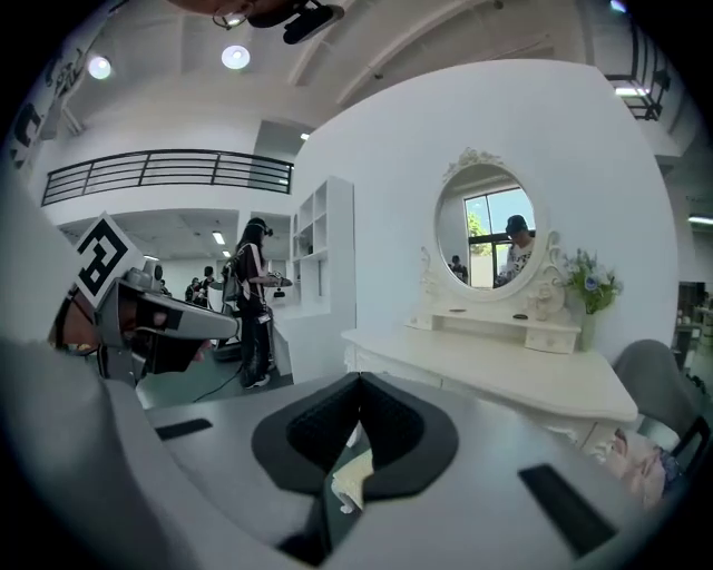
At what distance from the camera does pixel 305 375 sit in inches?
46.94

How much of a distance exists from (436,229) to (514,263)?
398 millimetres

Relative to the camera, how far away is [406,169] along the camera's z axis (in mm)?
902

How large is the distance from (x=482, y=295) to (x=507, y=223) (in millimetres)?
328

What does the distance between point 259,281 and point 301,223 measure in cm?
81.2

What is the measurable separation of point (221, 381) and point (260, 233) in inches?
64.60

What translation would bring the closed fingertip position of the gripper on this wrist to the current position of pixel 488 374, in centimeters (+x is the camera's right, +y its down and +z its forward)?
(33.9, 16.5, 23.3)

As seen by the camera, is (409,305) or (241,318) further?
(241,318)

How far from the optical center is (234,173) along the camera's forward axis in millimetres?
2444

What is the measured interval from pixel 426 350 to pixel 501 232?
1.931ft

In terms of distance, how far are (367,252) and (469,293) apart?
2.568 feet

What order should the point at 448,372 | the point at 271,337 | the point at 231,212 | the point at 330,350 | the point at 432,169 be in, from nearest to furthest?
the point at 448,372, the point at 432,169, the point at 330,350, the point at 271,337, the point at 231,212

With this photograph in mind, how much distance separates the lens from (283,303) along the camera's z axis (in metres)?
2.04

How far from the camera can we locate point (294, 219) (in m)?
2.02

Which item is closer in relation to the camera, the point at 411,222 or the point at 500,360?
the point at 500,360

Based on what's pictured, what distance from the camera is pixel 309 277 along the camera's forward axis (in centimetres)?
187.6

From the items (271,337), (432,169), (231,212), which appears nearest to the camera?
(432,169)

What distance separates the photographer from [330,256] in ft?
4.19

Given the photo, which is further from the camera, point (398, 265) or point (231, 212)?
point (231, 212)

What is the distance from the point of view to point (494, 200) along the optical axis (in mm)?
568

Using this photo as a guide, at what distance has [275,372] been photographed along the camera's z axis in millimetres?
1670

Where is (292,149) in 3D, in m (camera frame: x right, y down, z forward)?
(-1.636, -3.453, 3.287)

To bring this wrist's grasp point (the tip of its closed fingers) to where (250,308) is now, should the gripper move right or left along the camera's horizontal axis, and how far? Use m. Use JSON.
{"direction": "left", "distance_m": 1.002}

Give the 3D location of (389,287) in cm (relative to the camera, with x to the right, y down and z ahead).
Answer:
(20.0, -1.0, 108.6)

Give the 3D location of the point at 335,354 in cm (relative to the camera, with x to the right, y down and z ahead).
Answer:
(-19.1, 54.4, 134.1)

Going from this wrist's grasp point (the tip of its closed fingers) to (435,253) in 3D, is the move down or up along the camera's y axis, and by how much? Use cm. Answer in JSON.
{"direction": "up", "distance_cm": 23.6}

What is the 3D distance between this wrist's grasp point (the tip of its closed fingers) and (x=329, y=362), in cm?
134.3
